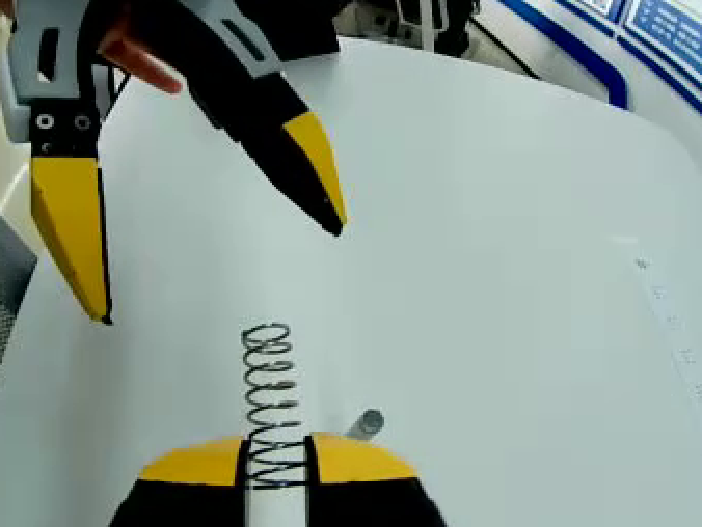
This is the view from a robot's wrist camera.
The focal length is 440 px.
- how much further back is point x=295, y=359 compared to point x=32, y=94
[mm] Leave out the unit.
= 171
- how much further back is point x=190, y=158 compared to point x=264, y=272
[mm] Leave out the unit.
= 65
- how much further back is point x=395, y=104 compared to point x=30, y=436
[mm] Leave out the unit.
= 344
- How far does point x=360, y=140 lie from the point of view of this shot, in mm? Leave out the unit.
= 452
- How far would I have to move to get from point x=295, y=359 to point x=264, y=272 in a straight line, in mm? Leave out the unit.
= 71
